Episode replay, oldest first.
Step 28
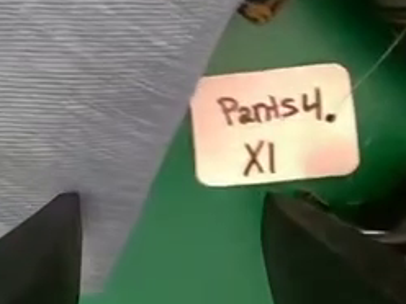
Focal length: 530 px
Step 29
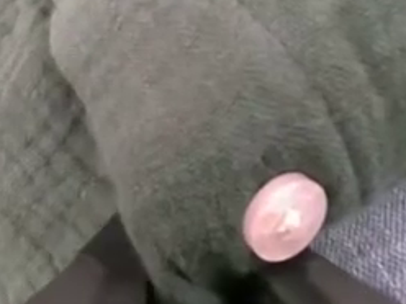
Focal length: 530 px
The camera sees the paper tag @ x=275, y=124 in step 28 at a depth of 16.4 centimeters.
